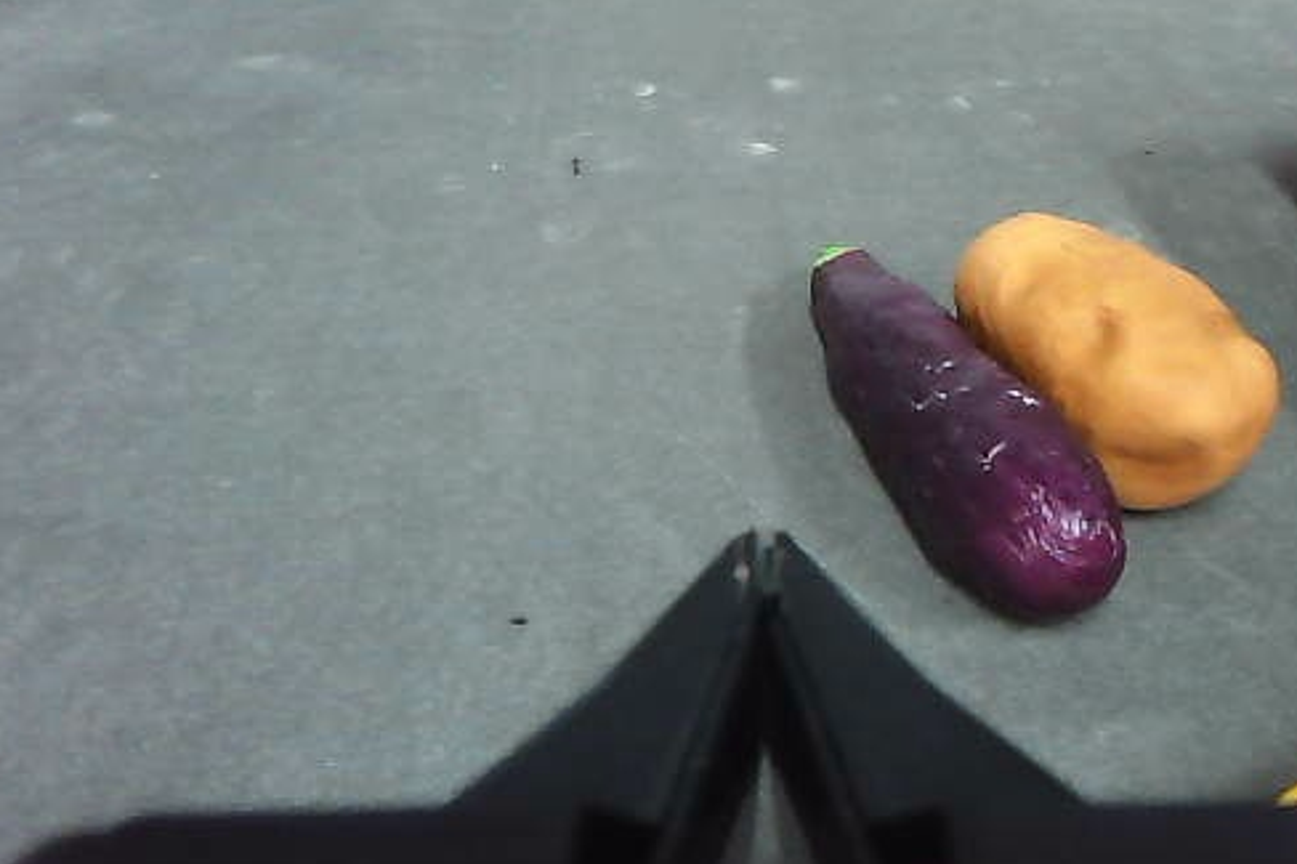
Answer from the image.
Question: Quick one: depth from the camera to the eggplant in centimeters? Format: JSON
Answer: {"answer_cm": 26.8}

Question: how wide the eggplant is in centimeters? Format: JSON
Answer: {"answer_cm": 4.5}

